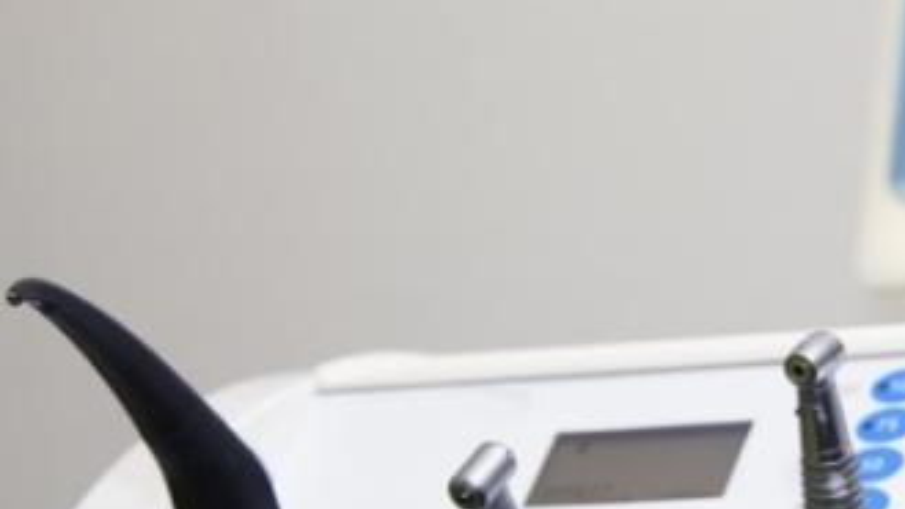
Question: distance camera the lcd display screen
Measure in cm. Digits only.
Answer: 114

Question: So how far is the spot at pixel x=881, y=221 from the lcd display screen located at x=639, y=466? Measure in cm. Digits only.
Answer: 22

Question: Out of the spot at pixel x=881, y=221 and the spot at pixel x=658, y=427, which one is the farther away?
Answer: spot at pixel x=881, y=221

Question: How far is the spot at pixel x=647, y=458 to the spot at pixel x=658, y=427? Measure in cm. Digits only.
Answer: 1

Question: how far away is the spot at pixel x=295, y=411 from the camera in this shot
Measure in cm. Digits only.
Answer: 121

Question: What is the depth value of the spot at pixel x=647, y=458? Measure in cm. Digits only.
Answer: 115

